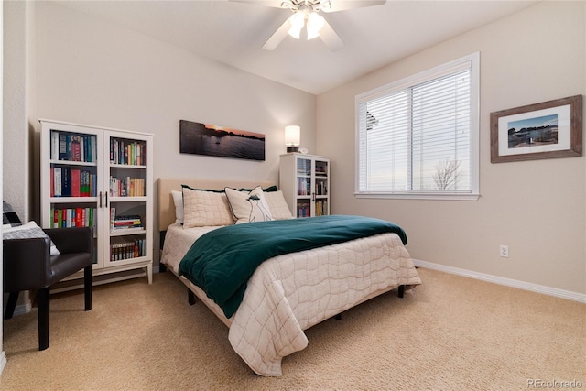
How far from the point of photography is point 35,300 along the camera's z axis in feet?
6.90

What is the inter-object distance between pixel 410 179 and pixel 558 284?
1662mm

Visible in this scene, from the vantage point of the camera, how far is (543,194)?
2.34 m

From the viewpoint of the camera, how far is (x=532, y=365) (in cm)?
138

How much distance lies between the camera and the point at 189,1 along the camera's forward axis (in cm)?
232

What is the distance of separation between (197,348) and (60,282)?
1.69 metres

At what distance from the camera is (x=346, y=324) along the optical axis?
179cm

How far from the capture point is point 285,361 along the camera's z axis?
4.65 feet

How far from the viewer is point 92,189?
90.7 inches

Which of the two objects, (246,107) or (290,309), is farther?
(246,107)

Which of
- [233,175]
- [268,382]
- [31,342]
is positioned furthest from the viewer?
[233,175]

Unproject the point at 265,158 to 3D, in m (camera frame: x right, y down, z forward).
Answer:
(-0.41, -0.54, 3.84)

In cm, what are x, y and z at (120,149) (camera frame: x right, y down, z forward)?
(-163, -43, 244)

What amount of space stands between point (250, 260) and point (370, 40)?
279cm

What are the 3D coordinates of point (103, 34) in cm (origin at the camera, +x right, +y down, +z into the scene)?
(-189, -161, 259)

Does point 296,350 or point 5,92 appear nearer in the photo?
point 296,350

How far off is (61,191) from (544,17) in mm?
4483

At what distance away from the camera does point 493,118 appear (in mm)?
2596

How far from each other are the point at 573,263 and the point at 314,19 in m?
3.00

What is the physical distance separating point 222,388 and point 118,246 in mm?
1818

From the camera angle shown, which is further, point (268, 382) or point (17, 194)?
point (17, 194)

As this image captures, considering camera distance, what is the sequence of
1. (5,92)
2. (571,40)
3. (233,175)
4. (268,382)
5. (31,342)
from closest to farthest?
(268,382)
(31,342)
(5,92)
(571,40)
(233,175)

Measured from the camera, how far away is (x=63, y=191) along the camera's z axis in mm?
2188
